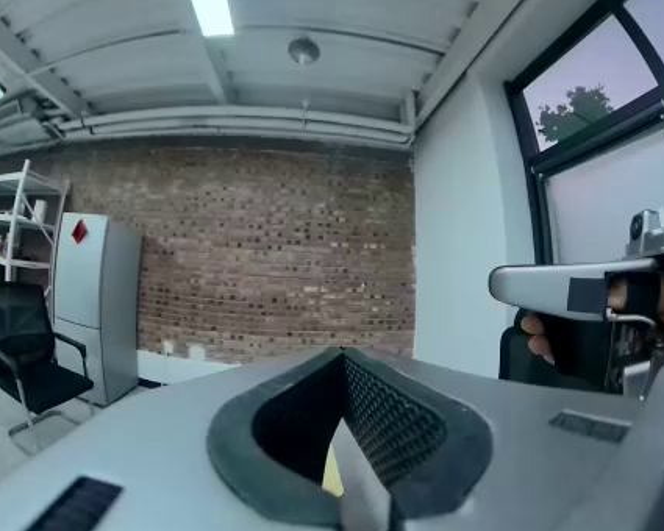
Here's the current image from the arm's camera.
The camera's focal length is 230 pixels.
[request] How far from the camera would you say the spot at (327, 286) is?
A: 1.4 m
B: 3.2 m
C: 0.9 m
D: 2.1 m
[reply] D
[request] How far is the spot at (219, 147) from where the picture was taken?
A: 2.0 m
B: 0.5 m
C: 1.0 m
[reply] A
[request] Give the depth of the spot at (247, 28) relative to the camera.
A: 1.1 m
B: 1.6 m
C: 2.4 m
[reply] A
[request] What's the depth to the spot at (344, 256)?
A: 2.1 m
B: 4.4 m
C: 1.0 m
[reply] A
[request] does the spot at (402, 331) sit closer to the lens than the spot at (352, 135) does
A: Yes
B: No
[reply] B
